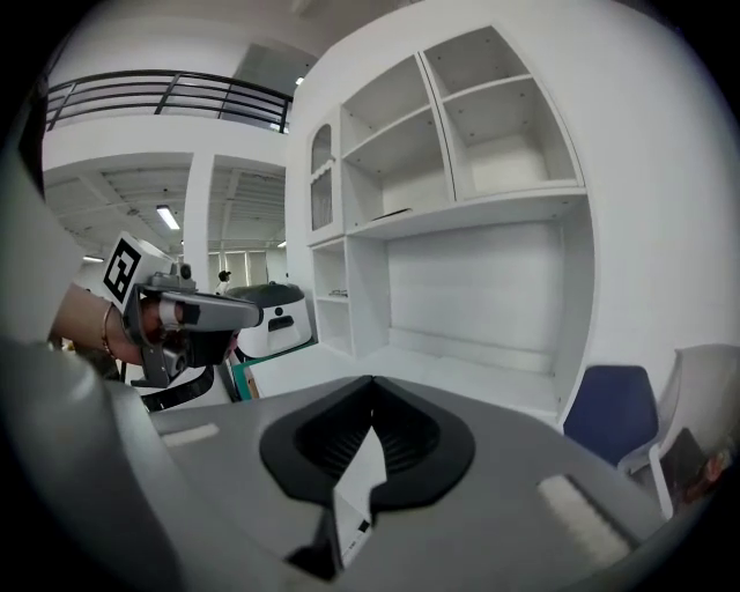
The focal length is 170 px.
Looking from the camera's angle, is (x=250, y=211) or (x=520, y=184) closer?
(x=520, y=184)

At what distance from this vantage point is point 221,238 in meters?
4.035

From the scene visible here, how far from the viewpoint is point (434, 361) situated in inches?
25.88

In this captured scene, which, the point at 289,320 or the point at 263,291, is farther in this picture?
the point at 289,320

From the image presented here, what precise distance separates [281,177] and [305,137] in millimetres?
767

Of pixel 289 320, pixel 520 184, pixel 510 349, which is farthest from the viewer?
pixel 289 320

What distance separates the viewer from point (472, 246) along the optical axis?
1.874 feet

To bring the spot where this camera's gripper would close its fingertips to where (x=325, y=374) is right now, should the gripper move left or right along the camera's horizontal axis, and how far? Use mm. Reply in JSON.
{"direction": "left", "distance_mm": 177}

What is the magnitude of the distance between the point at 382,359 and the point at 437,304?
326 millimetres

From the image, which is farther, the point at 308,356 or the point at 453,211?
the point at 308,356

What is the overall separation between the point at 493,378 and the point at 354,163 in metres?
0.960

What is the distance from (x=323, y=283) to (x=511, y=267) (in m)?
0.819

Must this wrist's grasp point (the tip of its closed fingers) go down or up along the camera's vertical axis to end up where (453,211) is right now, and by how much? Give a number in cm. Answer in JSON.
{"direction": "up", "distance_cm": 25.8}

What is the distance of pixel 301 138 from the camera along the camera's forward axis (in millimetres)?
1304

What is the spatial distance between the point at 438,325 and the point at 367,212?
57.2 centimetres

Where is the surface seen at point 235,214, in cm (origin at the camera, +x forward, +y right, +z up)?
(298.2, -299.2, 167.2)

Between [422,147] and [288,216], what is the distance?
151.7 centimetres

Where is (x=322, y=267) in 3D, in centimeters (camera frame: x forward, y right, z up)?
(87.0, -27.0, 12.6)

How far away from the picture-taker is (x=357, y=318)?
705 millimetres

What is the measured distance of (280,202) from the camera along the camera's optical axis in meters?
2.961

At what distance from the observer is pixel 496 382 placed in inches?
17.49

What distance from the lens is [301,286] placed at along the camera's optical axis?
151.4 cm

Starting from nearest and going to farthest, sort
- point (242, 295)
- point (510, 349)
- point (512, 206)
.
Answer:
point (512, 206), point (510, 349), point (242, 295)

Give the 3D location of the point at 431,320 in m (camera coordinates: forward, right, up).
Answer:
(0.718, 0.244, -0.122)

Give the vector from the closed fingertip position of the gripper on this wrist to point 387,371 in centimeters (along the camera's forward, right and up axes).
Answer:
(50.5, 5.6, -24.2)

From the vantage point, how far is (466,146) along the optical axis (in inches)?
18.83

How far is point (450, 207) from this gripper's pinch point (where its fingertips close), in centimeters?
41.9
